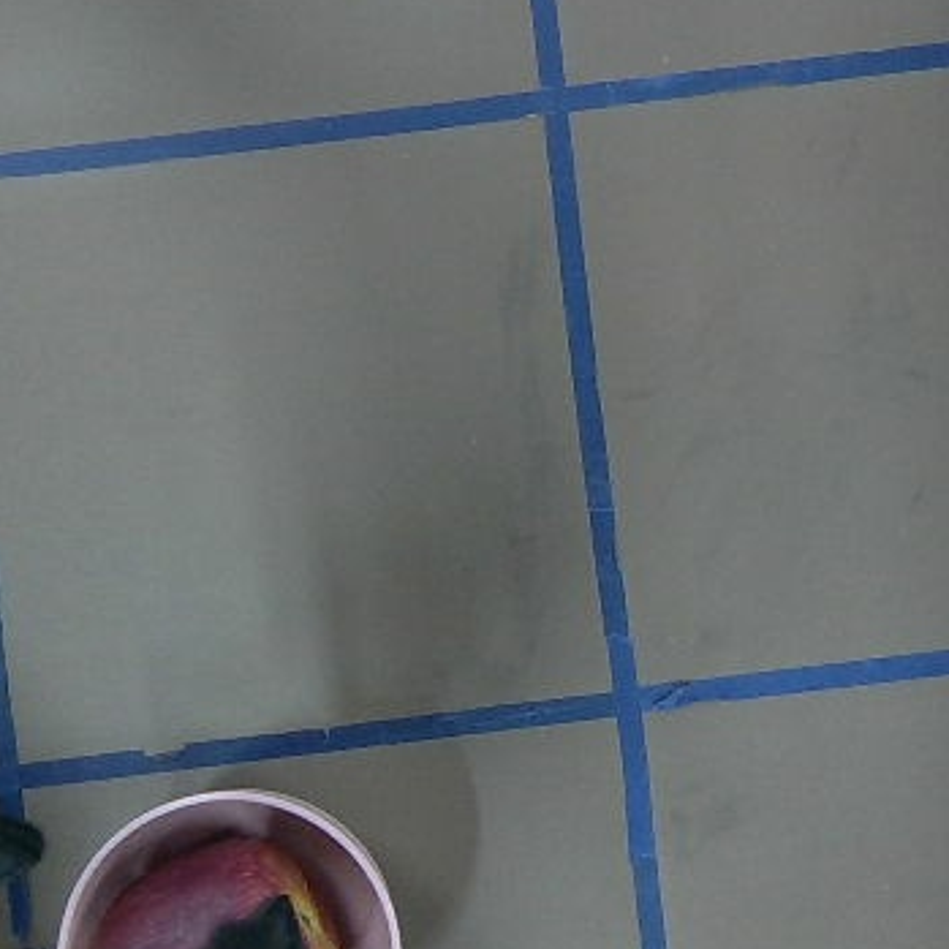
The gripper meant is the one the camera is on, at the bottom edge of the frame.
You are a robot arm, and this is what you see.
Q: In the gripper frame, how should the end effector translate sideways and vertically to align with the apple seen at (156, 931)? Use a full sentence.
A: The in-plane displacement from the gripper axis to the apple seen at (156, 931) amounts to 162 mm left and 130 mm down.
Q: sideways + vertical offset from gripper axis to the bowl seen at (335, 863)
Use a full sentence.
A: In the end effector's frame, pointing the fingers straight at the bowl seen at (335, 863) calls for a shift of 102 mm left and 116 mm down.
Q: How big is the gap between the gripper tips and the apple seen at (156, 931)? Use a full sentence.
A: The gap from the gripper tips to the apple seen at (156, 931) is around 346 mm.
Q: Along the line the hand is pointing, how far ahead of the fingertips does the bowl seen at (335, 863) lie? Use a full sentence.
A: To be level with the bowl seen at (335, 863), the gripper must still advance 304 mm.
